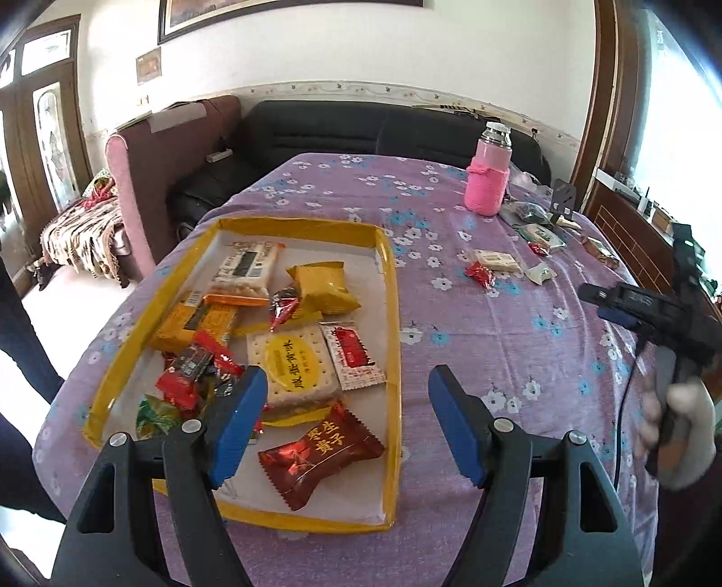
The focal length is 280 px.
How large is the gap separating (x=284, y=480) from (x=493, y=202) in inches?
21.25

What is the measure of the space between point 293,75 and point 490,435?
1.921 metres

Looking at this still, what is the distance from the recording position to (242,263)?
11.12 inches

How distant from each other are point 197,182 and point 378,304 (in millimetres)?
1280

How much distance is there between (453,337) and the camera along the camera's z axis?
0.269 meters

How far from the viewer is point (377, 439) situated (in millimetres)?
170

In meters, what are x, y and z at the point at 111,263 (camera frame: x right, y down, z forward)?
(-1.343, -0.187, 1.151)

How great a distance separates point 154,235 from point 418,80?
66.16 inches

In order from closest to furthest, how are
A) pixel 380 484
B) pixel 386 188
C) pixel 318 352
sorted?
pixel 380 484, pixel 318 352, pixel 386 188

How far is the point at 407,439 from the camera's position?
191 mm

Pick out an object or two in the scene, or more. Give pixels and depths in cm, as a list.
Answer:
- round-label cracker pack (296, 361): 21.4 cm
- dark red packet (318, 454): 15.2 cm
- pink knit-covered bottle (488, 181): 43.6 cm
- yellow-rimmed tray (391, 289): 25.8 cm

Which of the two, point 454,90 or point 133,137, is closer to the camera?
point 133,137

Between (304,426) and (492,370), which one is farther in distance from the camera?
(492,370)

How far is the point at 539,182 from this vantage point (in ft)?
3.718

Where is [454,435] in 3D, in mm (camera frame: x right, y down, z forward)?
(36, 47, 81)

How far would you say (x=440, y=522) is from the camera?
14.0 centimetres

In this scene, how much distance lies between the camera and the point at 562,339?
269 mm

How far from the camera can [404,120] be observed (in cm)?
127.9
